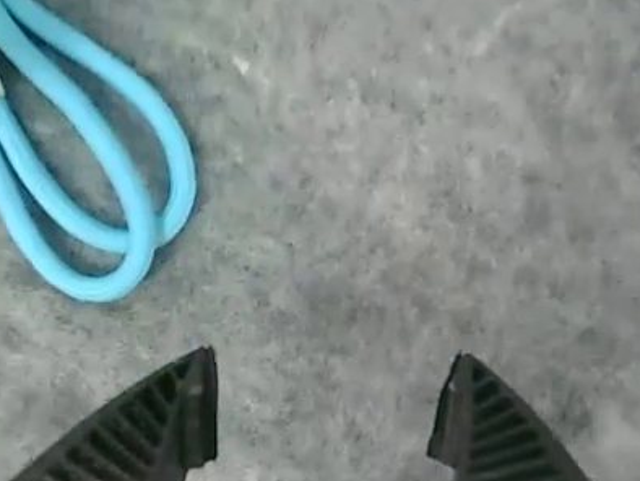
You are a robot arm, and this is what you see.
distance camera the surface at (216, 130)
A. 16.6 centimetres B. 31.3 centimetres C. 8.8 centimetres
A
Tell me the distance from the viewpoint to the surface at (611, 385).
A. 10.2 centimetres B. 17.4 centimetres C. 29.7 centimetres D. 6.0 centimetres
B
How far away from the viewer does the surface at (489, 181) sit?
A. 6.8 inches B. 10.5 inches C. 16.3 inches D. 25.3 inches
A
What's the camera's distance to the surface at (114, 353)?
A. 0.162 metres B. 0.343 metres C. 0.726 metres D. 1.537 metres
A
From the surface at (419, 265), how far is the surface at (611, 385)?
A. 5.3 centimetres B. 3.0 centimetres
A
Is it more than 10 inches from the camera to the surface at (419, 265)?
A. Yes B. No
B
